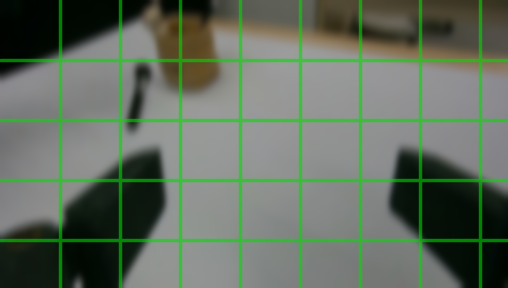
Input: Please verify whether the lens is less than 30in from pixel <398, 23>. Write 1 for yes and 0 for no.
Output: 0
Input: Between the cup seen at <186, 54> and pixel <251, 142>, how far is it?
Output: 5.9in
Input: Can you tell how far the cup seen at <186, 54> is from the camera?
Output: I'd estimate 13.0in.
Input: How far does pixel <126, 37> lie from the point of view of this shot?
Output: Roughly 21.9in from the viewpoint.
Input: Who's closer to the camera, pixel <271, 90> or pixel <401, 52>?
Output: Pixel <271, 90> is closer to the camera.
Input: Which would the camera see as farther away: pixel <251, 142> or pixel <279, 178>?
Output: Pixel <251, 142> is farther.
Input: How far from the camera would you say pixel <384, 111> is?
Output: Approximately 11.4in.
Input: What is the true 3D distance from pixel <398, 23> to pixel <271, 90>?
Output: Best guess: 68.1in.
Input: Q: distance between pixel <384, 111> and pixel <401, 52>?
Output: 7.8in or so.
